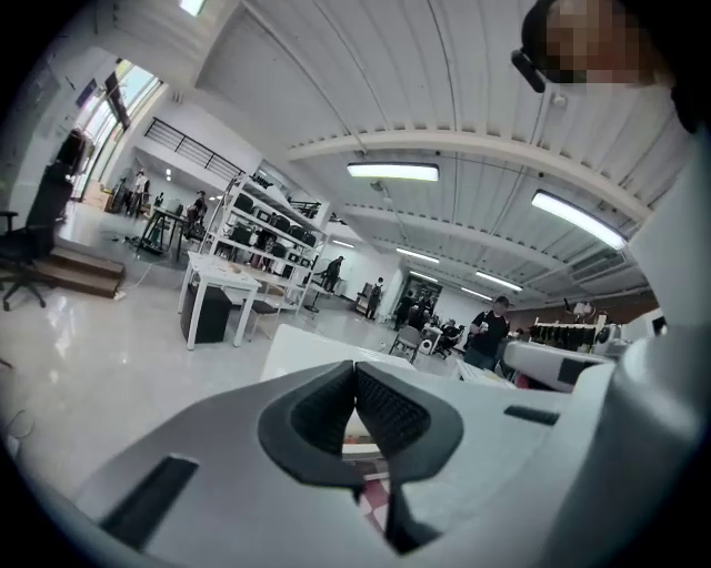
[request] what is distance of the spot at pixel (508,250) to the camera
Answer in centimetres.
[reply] 239.7 cm.
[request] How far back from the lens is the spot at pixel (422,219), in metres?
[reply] Approximately 3.192 m.
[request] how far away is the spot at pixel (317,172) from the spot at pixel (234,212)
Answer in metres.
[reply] roughly 1.891 m
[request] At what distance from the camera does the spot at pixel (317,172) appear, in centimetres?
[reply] Looks like 295.9 cm.
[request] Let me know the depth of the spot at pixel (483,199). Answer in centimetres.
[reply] 187.3 cm, roughly.
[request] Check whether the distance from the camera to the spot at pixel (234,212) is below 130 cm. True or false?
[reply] false
